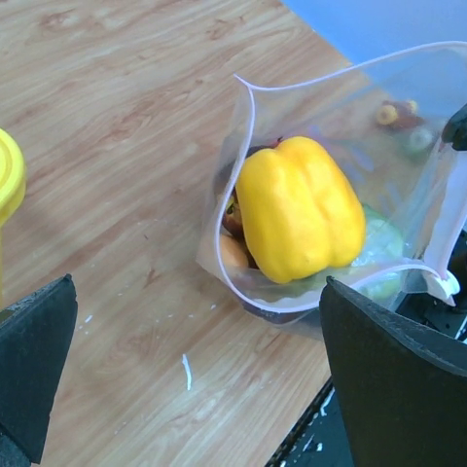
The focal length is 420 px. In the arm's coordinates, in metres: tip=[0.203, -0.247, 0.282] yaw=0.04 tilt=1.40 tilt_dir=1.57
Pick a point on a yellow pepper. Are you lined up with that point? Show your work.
Yellow pepper: at (305, 218)
Going straight down, the gripper lands at: (128, 396)
Error right in the image ≈ 0.064 m
Error up in the image ≈ 0.059 m
Image right, in the arm's axes = (cos(yaw), sin(yaw)) = (cos(0.04), sin(0.04)) = (0.999, 0.040)
Image up, in the arm's axes = (-sin(yaw), cos(yaw)) = (-0.040, 0.999)
Move = error right × image right + error up × image up = 0.064 × (0.999, 0.040) + 0.059 × (-0.040, 0.999) = (0.062, 0.062) m
New position = tip + move = (0.203, -0.247) + (0.062, 0.062) = (0.265, -0.185) m
Distance to move = √(0.062² + 0.062²) = 0.088 m
Lined up (within 0.02 m)? 0.088 ≥ 0.02, so no
